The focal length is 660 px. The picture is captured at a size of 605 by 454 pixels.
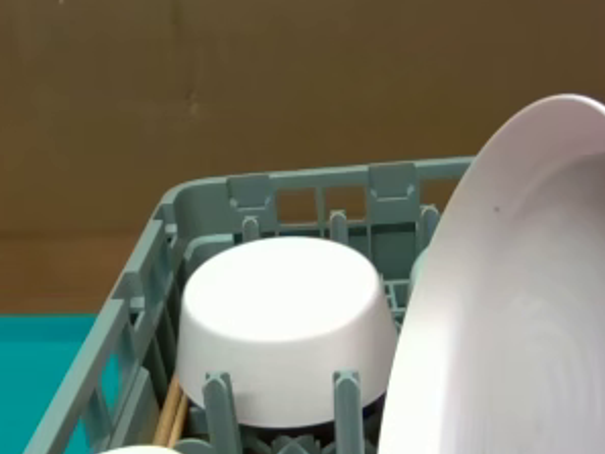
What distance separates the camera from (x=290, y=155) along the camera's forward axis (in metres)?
0.607

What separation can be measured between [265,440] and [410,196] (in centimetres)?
20.6

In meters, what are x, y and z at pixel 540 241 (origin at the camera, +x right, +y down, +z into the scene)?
(0.077, 0.005, 0.233)

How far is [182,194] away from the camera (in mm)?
448

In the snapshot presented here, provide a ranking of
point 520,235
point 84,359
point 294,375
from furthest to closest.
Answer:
point 294,375
point 84,359
point 520,235

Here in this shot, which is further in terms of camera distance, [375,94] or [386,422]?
[375,94]

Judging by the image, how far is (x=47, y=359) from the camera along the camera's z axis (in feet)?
1.450

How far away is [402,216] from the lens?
0.459 metres

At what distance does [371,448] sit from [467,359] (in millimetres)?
68

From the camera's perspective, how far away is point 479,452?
246mm

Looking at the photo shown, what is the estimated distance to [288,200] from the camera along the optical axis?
46.4 cm

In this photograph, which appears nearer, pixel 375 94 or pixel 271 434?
pixel 271 434

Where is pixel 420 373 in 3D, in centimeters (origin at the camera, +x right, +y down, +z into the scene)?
(4.7, 6.0, 27.6)

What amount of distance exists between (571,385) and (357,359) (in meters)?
0.108

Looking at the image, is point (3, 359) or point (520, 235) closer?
point (520, 235)

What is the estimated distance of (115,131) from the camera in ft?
1.989

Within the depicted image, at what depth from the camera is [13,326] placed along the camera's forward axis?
0.466m

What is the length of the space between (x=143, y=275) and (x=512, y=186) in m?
0.192

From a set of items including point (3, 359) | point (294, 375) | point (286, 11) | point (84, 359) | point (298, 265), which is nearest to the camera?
point (84, 359)

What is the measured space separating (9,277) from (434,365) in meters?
0.439

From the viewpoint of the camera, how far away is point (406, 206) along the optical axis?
45.6cm

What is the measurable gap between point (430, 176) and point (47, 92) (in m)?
0.362

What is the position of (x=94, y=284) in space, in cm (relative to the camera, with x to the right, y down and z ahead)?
(-17.8, 4.9, 54.7)
